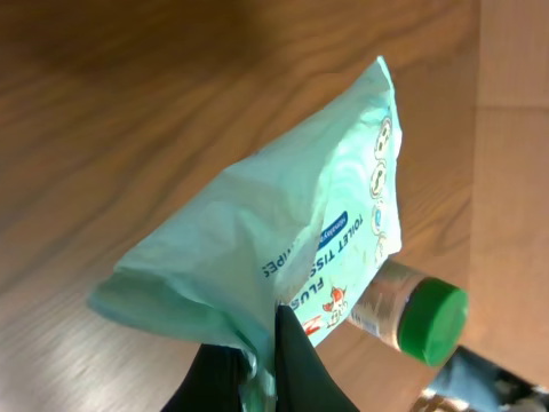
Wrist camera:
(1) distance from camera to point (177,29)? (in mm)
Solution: 189 mm
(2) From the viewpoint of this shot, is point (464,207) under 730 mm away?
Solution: yes
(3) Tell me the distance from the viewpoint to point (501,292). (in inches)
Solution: 20.4 in
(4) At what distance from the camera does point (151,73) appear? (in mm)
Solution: 185 mm
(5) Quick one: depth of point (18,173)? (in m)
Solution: 0.155 m
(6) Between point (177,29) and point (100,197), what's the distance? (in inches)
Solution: 3.8 in
